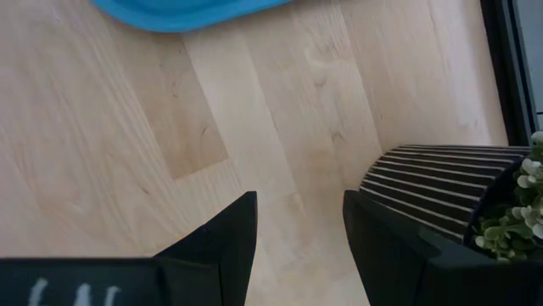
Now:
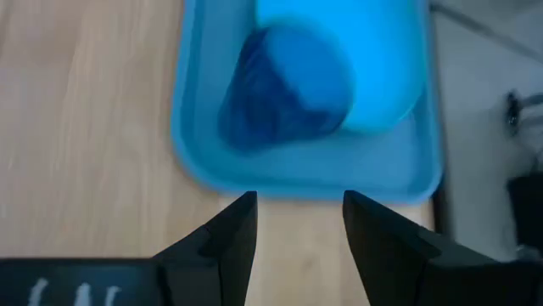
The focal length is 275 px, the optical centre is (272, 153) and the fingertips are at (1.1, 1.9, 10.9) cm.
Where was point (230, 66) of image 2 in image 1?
out of view
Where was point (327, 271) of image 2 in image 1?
[346, 84]
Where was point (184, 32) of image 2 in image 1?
out of view
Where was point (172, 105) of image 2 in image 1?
out of view
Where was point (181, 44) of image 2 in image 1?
out of view
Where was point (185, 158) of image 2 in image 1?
[111, 6]
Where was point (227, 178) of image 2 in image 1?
[181, 12]
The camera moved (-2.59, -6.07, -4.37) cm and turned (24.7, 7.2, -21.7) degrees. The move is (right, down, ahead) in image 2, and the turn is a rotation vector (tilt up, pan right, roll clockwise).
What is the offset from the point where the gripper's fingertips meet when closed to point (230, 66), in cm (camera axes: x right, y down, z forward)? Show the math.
In image 1: out of view, so can't triangulate
Estimated depth ≈ 29.8 cm
Right of the camera = (x - centre x) · depth / focal length = (230 - 272) · 29.8 / 275 = -4.6 cm
Down from the camera = (y - centre y) · depth / focal length = (66 - 153) · 29.8 / 275 = -9.4 cm
Offset = (right, down, depth) - fingertips = (-4.6, -9.4, 29.8) - (1.1, 1.9, 10.9) = (-5.7, -11.3, 18.9) cm
Between the fingers? no
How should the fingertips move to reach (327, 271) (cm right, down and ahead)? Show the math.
In image 1: (346, 84)
Lens distortion: small
Without the rotation = (346, 84) rotated by (-24.7, -7.2, 21.7) degrees = (308, 227)
Disparity in y = 227 - 271 = -44 px
Pixels from centre = 227 - 153 = 74 px
Depth = (focal length · move down - pixels from centre · move ahead) / disparity = (275 · (-6.07) - 74 · (-4.37)) / (-44) = (-1669.25 - (-323.38)) / (-44) = -1345.87 / (-44) = 30.6 cm
Right of the camera = (x - centre x) · depth / focal length = (327 - 272) · 30.6 / 275 = 6.1 cm
Down from the camera = (y - centre y) · depth / focal length = (271 - 153) · 30.6 / 275 = 13.1 cm
Offset = (right, down, depth) - fingertips = (6.1, 13.1, 30.6) - (1.1, 1.9, 10.9) = (5.0, 11.2, 19.7) cm
Between the fingers? no
